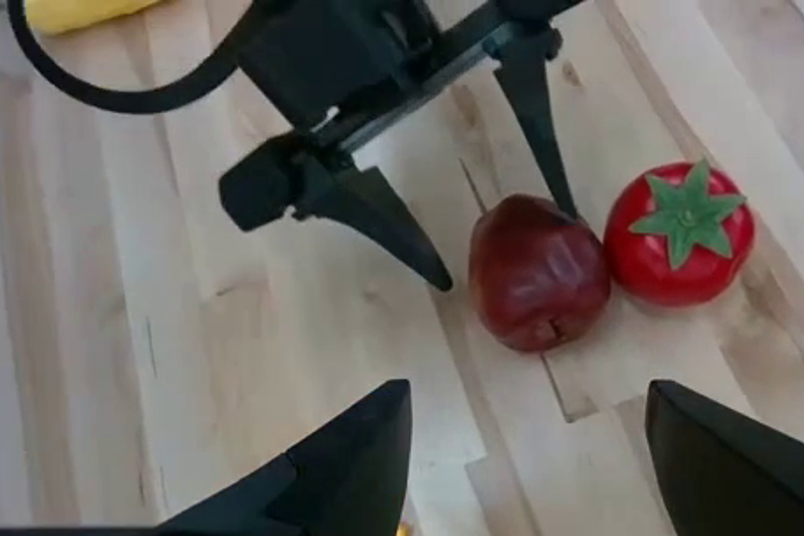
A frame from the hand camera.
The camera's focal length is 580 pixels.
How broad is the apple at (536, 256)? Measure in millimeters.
64 millimeters or so.
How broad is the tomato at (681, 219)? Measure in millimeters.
67 millimeters or so.
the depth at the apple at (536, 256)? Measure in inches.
10 inches, roughly.
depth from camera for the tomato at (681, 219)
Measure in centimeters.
25 centimeters from the camera.
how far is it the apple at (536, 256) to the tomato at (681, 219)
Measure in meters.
Around 0.07 meters.
